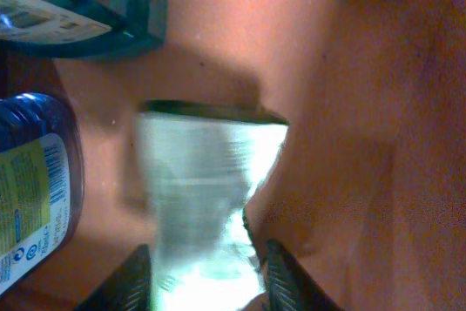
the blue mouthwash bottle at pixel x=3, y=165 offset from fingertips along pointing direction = 0.014 m.
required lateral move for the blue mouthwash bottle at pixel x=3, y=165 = Left.
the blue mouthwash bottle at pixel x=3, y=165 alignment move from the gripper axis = Left: 0.066 m / up: 0.028 m.
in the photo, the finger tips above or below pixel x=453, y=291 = Above.
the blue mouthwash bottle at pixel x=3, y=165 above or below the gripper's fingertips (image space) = Above.
